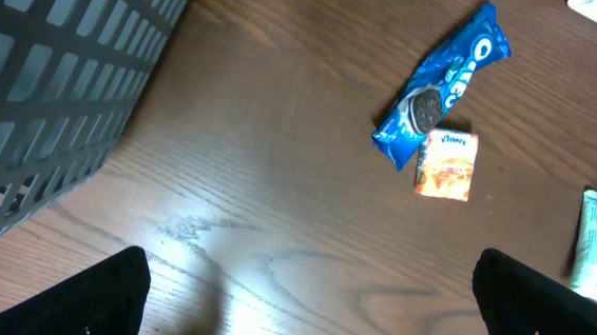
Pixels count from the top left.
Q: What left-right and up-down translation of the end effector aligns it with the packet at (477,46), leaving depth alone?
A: To line the gripper up with the packet at (477,46), it should move 16.7 centimeters to the right and 1.2 centimeters up.
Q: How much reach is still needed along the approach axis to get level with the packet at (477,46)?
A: The forward offset of the packet at (477,46) from the gripper's fingertips along the tool axis is 27.7 centimeters.
